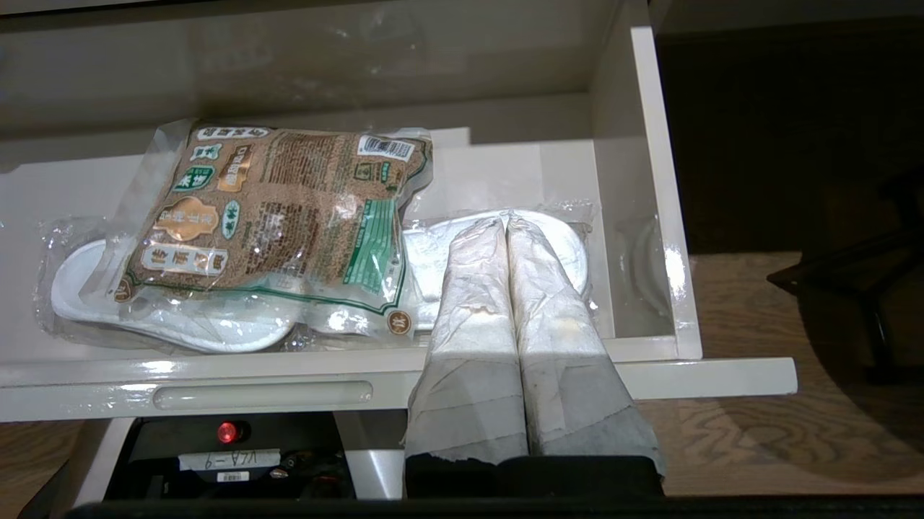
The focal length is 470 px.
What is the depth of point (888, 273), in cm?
83.7
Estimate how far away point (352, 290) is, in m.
0.416
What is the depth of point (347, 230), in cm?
44.2
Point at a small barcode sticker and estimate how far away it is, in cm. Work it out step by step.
Pixel: (373, 146)
Edges: (359, 144), (412, 152)
Size in the image = √((412 − 359)² + (152 − 144)²) = 54 px
True size ≈ 5.5 cm
Distance from the camera = focal length × true size / size in the image = 470 × 5.5 / 54 = 47.9 cm
